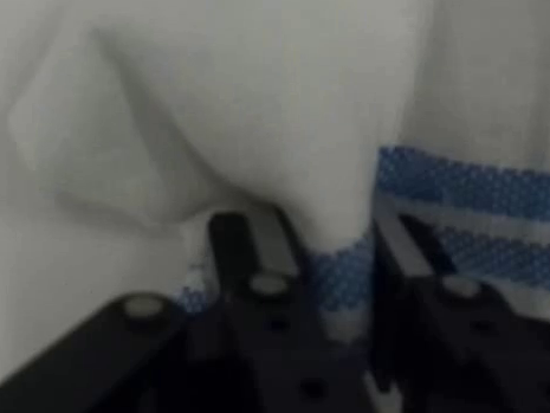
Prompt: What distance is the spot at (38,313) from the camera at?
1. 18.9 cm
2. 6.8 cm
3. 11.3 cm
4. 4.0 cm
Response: 1

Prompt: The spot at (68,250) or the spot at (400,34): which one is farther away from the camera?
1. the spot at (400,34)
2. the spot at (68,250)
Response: 2

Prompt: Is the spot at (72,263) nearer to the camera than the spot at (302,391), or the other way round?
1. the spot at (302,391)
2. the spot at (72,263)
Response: 1

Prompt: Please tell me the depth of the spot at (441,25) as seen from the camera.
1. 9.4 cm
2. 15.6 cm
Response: 2

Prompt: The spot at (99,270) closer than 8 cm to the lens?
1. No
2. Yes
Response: 1

